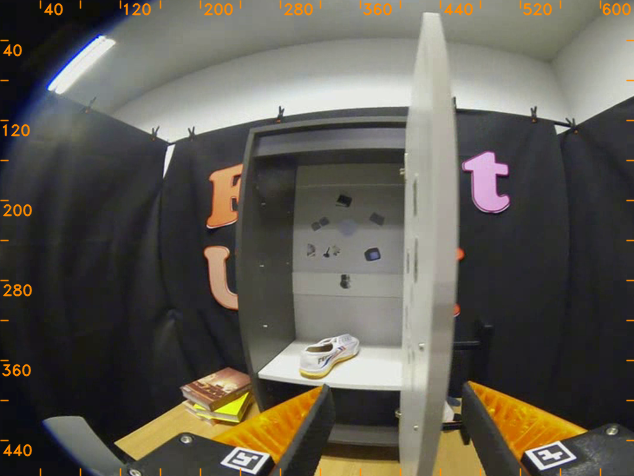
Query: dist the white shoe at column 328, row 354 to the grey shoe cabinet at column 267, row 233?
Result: 375 mm
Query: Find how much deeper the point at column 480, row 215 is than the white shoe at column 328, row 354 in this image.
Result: 314 mm
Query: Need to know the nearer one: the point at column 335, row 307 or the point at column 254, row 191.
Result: the point at column 254, row 191
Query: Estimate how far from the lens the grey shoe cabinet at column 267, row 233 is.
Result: 733 mm
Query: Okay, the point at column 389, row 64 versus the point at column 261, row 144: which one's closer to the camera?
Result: the point at column 261, row 144
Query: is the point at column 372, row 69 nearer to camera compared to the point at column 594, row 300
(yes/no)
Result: no
